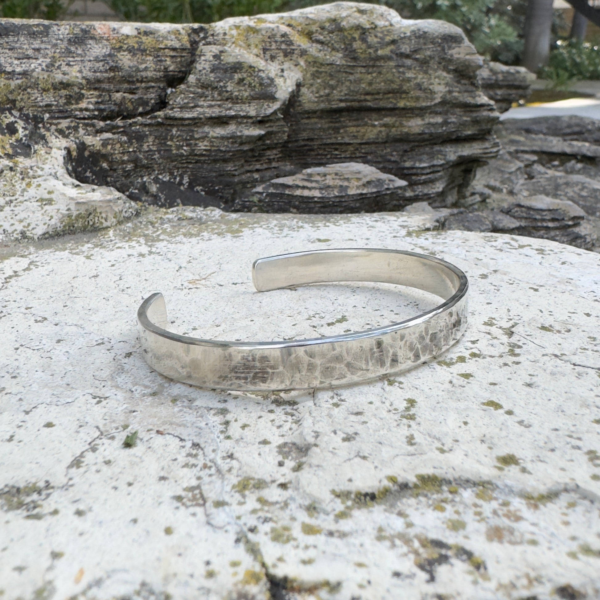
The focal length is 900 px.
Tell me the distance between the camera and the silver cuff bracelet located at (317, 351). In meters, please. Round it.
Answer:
0.16 meters.
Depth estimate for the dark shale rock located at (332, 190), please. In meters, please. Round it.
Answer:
0.31 meters.
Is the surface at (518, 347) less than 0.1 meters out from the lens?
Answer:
No.
